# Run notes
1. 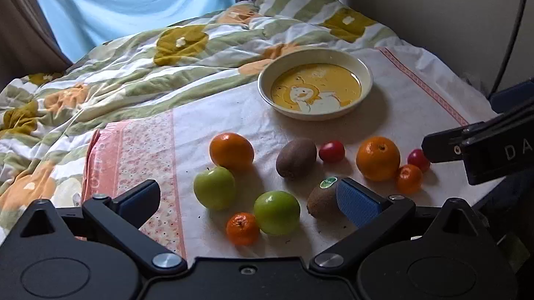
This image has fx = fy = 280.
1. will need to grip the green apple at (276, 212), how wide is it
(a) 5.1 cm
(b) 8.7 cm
(a) 5.1 cm
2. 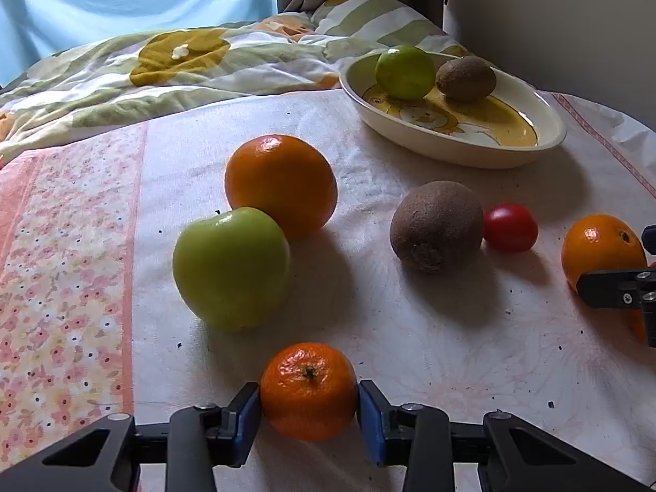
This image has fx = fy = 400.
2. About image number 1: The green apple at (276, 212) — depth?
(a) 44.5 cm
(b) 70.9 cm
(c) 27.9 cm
(c) 27.9 cm
